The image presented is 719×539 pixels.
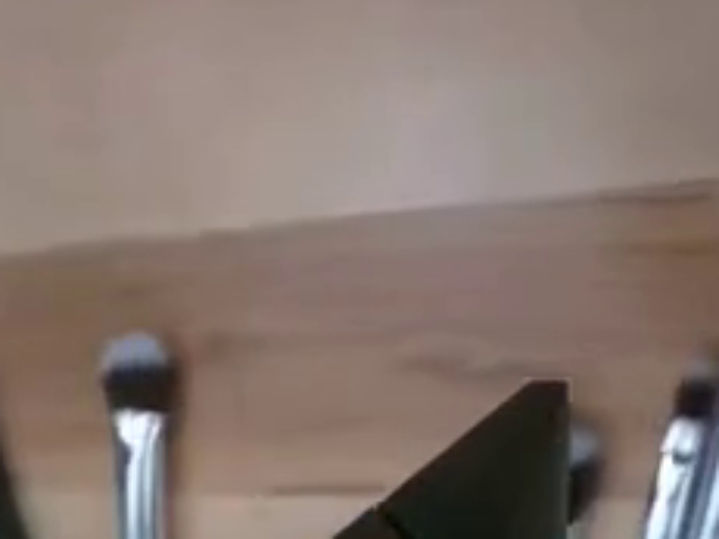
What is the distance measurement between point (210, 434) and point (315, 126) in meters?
0.059

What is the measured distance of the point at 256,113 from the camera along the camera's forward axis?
15.3 centimetres

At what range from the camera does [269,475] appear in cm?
17.4

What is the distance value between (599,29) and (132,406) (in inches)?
4.02

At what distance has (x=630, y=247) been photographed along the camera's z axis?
12.6cm

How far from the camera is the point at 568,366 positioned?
0.137m

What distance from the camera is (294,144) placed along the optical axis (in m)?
0.151

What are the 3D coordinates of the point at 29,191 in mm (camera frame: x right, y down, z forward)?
(-52, -13, 184)

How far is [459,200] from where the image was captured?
0.139m

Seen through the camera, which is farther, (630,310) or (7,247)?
(7,247)

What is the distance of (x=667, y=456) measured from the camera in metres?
0.131

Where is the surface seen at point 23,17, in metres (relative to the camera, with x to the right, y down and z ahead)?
(-0.050, -0.040, 0.173)

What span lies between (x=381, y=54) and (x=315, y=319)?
0.042m

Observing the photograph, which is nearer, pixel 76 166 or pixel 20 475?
pixel 76 166

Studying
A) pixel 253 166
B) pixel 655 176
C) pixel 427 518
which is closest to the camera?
pixel 427 518

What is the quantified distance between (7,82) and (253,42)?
0.050m

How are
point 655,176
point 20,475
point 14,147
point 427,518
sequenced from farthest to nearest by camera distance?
point 20,475
point 14,147
point 655,176
point 427,518

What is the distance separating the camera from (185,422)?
0.593 feet

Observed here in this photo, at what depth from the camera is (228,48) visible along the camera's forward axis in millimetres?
153

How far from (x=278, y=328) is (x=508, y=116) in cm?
5.4

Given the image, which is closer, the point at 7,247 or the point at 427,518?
the point at 427,518

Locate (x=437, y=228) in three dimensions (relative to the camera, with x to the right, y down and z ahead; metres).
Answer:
(0.011, -0.006, 0.142)

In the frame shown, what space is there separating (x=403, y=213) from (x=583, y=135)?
0.030 m
